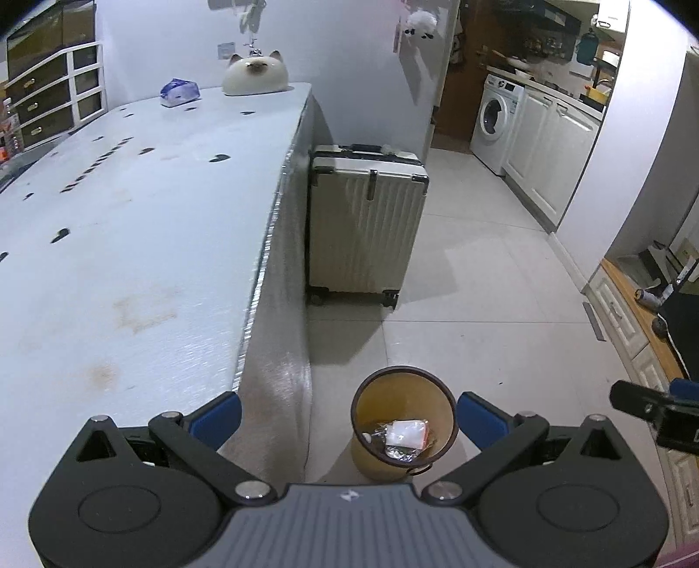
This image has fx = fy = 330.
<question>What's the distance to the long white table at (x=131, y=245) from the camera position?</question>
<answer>23.8 cm</answer>
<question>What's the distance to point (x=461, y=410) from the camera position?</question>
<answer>12.9 cm</answer>
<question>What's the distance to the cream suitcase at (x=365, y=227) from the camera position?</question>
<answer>97.8 cm</answer>
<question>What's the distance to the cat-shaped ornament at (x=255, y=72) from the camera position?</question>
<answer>61.2 cm</answer>
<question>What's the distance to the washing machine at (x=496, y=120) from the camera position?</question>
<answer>216.6 cm</answer>
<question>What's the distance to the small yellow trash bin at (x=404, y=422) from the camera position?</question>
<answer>76.6 cm</answer>
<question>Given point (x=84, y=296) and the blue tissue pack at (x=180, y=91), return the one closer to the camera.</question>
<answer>point (x=84, y=296)</answer>
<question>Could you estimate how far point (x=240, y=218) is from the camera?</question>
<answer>26.9 cm</answer>
